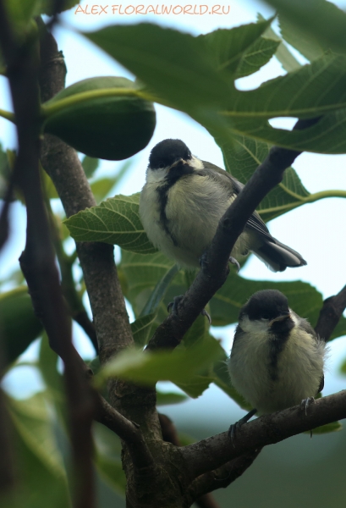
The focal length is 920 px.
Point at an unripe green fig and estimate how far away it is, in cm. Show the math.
Position in the image: (101, 118)
Edge pixels: (43, 112), (154, 124)
Size in pixels = √((154 - 43)² + (124 - 112)²) = 112 px
Real size ≈ 5.4 cm
Distance from the camera = focal length · real size / size in pixels = 920 · 5.4 / 112 = 44.4 cm
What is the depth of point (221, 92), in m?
0.31
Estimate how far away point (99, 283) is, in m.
0.57
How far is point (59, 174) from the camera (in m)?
0.60
